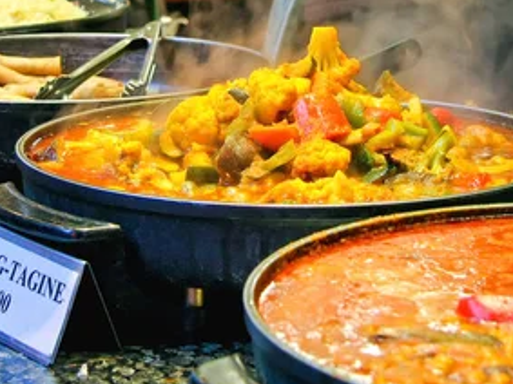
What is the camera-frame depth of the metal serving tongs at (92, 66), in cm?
223.3
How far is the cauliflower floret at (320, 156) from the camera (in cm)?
163.0
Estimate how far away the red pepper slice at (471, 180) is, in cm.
164.2
